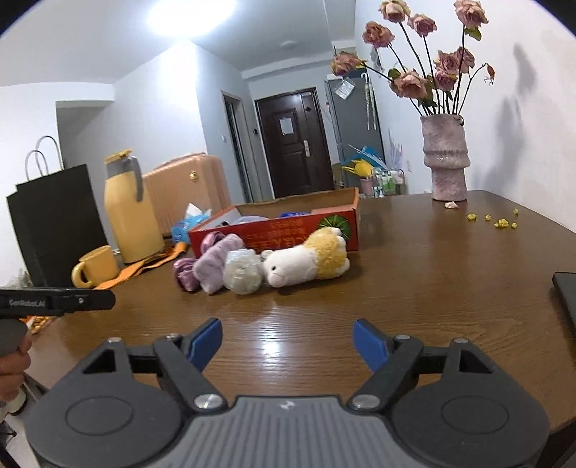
Order the spot at (224,113) and the spot at (121,169) by distance to the camera: which is closest? spot at (121,169)
How far would I have to move to get from the spot at (330,59) to the spot at (121,169) in a straight line, in feet? 14.9
Range to the spot at (330,59), in feet? 11.8
Say which is more distant from the camera: the spot at (160,97) or the spot at (482,327). spot at (160,97)
What depth would a depth sensor at the camera report for the spot at (270,133), in feet? 14.9
Straight-line distance, the spot at (482,327) to the spot at (224,113), in feet? 12.6
How far away from the viewer does the spot at (122,130) sit, in feet? 9.1
